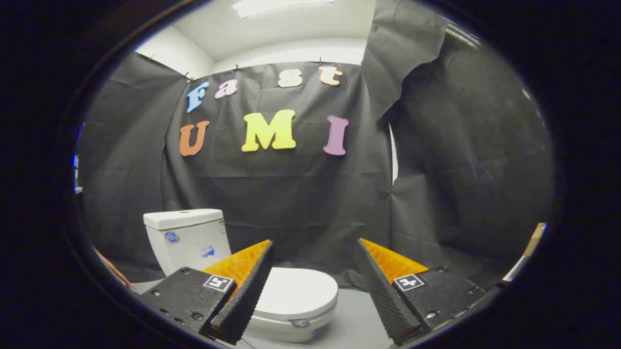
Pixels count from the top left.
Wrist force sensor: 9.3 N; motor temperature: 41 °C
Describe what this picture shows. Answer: A fisheye view past two open gripper fingers shows a white toilet in front of black-draped walls with colourful letters spelling "Fast UMI".
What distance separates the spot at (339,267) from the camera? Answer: 39.6 in
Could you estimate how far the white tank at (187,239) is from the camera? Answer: 15.0 in
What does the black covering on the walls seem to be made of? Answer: Thin fabric-like sheeting
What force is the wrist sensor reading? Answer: 9.3 N
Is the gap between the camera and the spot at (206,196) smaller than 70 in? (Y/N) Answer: Y
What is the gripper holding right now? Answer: Nothing, it is empty
